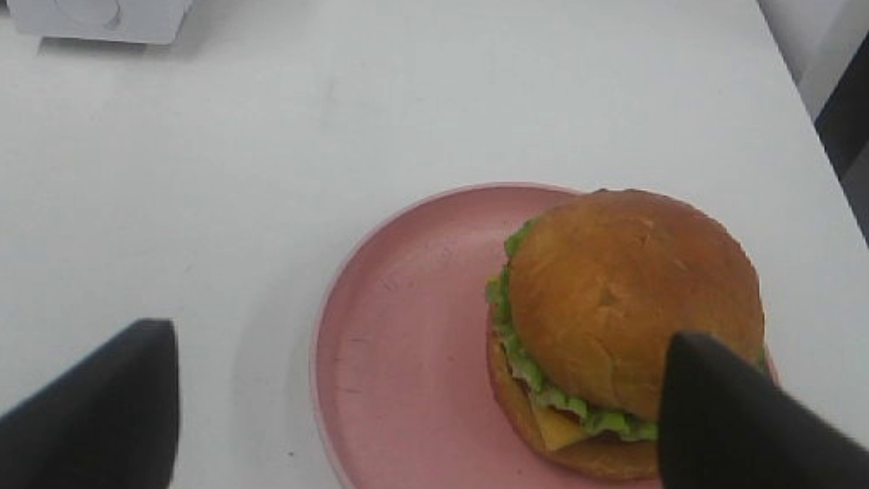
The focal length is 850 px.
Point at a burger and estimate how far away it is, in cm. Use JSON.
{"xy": [628, 321], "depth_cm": 29.0}
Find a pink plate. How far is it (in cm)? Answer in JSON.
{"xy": [431, 419], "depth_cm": 35.5}
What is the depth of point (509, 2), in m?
0.580
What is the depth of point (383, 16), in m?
0.565
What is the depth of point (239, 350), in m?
0.392
